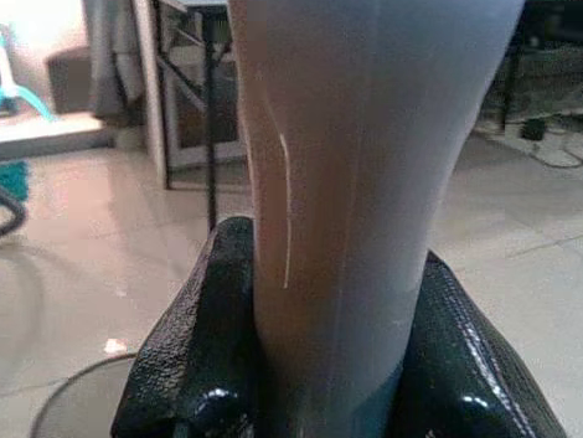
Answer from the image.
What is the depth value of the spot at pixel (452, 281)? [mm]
73 mm
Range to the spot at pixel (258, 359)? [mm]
61 mm
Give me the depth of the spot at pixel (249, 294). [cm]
6.7 cm
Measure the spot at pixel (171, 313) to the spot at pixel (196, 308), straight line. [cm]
0.6 cm
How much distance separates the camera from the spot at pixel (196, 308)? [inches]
2.7 in
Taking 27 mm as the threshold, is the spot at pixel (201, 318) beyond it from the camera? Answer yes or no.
Yes
